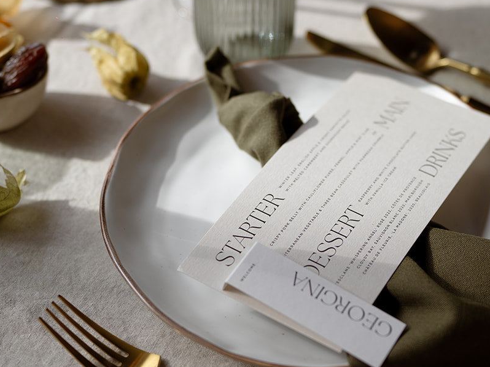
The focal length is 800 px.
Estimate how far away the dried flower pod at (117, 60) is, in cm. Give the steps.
Opposite edges: (100, 28), (135, 97)
Real span ≈ 6.6 cm
Apparent span = √((135 - 100)² + (97 - 28)²) = 77 px
Distance from the camera = focal length · real span / apparent span = 800 · 6.6 / 77 = 68.6 cm
